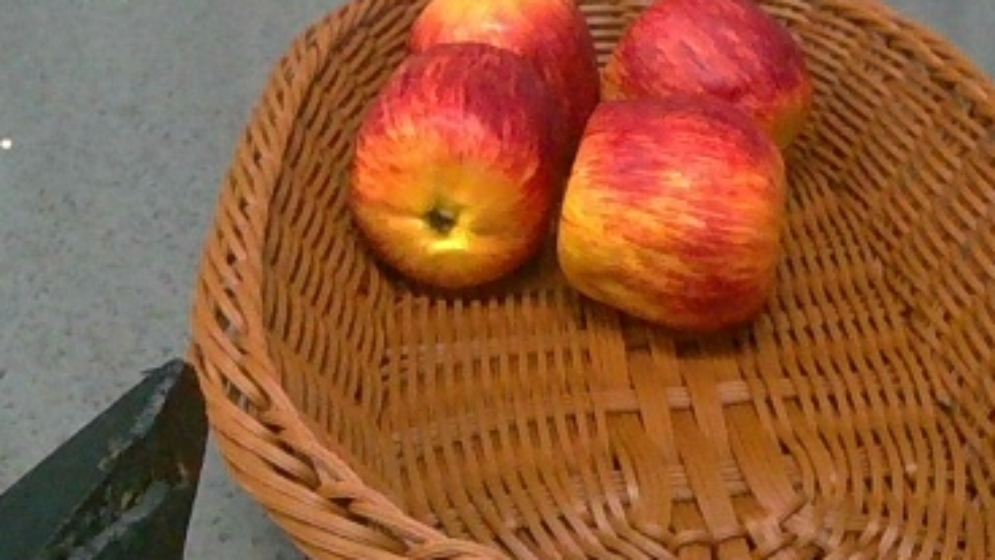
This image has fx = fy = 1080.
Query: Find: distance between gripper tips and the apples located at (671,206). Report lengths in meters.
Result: 0.193
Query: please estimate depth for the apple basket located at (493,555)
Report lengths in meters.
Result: 0.184
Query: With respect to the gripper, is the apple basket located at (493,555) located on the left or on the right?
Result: left
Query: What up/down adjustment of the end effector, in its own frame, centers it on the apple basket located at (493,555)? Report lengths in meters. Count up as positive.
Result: -0.082
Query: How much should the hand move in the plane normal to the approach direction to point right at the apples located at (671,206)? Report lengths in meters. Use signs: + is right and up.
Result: (0.026, -0.090)
